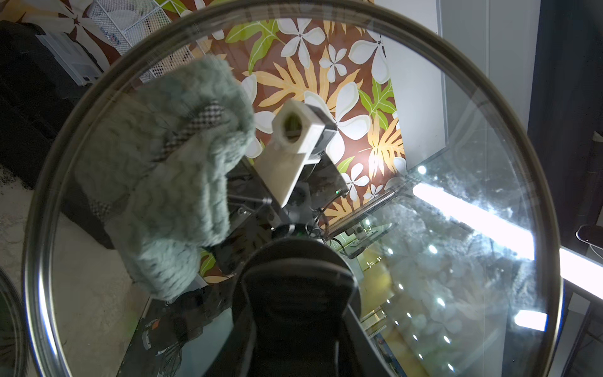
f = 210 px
**The cloth at [182, 195] or the surface at [346, 201]: which one is nearer the camera?**
the cloth at [182, 195]

**What distance is the surface at [187, 93] from the camera at?**
11 centimetres

**Measure the straight-line distance from the surface at [255, 91] to the surface at [346, 201].**
51 centimetres

